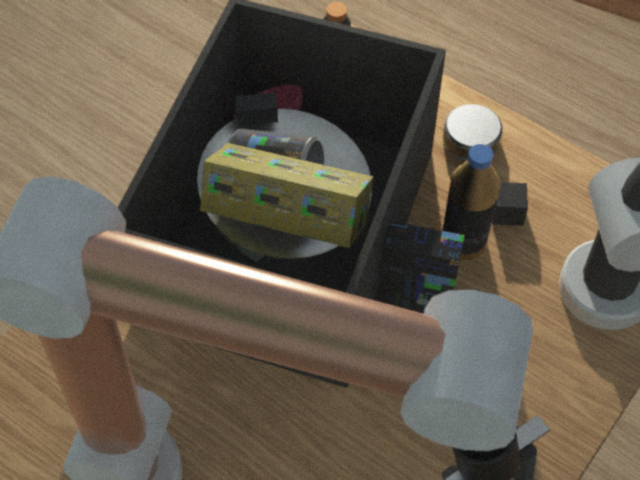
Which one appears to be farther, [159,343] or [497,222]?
[497,222]

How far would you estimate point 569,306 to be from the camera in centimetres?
145.7

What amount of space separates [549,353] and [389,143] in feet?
1.288

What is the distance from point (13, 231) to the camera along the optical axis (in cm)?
88.9

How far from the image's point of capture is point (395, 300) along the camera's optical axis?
1.423m

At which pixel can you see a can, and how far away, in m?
(471,129), 1.591 m

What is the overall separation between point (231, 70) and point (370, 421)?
52.7 centimetres

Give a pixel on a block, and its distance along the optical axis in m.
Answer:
(256, 109), 1.442 m

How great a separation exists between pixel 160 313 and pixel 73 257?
8.3 centimetres

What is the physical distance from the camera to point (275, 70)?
1560mm

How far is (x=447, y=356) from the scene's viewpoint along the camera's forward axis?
2.890 feet

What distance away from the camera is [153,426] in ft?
4.049

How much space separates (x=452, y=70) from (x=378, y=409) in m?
1.713

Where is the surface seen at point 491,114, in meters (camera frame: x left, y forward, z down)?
(-0.251, 1.606, -0.183)

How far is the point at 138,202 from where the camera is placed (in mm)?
1327

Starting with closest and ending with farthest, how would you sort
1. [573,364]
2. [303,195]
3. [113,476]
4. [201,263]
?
1. [201,263]
2. [113,476]
3. [303,195]
4. [573,364]

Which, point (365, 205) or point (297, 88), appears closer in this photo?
point (365, 205)

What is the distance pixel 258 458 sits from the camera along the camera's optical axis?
135.4 centimetres

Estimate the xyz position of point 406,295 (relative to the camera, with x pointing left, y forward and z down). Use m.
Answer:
(-0.111, 1.406, 0.071)
